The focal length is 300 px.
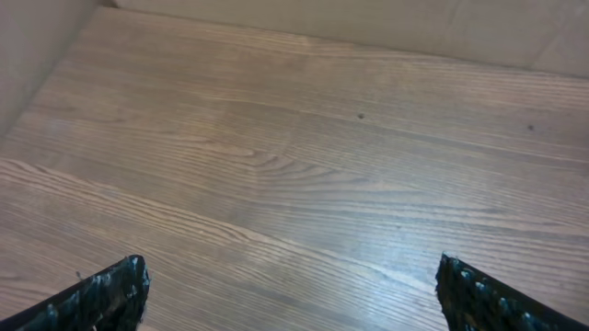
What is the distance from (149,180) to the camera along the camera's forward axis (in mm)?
484

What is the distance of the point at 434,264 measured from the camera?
0.394 metres

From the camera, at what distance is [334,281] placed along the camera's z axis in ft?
1.307

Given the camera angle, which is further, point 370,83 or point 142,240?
point 370,83

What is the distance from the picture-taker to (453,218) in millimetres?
415

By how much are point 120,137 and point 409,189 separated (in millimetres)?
489

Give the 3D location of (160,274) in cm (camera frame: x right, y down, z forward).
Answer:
(-19.3, 15.5, 42.5)

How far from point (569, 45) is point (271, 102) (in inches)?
18.16

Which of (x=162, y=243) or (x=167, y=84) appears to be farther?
(x=167, y=84)

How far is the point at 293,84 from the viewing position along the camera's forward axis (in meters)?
0.530

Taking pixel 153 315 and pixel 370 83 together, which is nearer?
pixel 153 315

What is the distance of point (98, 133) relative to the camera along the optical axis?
1.736 feet

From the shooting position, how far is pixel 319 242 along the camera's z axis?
42.0 cm

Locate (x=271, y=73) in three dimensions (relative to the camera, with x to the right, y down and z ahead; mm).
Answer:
(-43, -170, 543)

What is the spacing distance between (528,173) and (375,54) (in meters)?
0.307

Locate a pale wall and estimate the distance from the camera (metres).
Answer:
(369,18), 0.502 metres

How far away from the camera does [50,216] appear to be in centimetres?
47.7

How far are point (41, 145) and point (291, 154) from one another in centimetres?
45.4
